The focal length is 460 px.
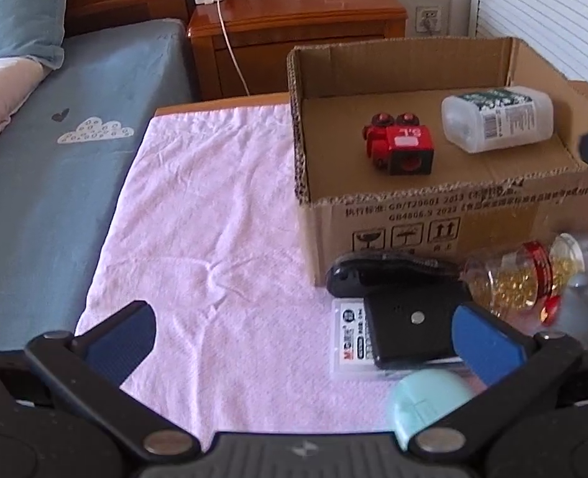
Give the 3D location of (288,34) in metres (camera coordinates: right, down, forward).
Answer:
(-0.014, -0.427, 0.908)

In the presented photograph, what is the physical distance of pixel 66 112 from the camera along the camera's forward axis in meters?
0.709

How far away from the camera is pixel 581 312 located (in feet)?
0.724

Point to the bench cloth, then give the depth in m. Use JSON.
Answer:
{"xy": [211, 226], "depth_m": 0.367}

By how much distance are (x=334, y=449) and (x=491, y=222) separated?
25.0 cm

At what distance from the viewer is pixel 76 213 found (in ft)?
1.725

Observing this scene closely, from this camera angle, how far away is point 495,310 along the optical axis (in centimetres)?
26.3

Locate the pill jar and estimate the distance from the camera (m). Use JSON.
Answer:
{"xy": [528, 276], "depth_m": 0.253}

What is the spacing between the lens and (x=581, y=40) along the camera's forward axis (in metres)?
0.754

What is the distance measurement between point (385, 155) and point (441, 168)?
2.15 inches

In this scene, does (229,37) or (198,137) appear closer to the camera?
(198,137)

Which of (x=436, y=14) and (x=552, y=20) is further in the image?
(x=436, y=14)

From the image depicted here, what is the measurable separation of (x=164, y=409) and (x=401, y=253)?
17.4cm

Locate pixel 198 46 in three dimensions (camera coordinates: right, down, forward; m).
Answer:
(-0.206, -0.405, 0.914)

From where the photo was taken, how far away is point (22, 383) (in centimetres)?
8.3

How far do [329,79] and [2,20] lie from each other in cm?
77.5

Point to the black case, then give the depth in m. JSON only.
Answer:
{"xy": [409, 329], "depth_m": 0.261}

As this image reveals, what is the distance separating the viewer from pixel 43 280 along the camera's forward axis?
0.450 m

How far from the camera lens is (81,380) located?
0.078m

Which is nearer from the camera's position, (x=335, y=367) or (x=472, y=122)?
(x=335, y=367)
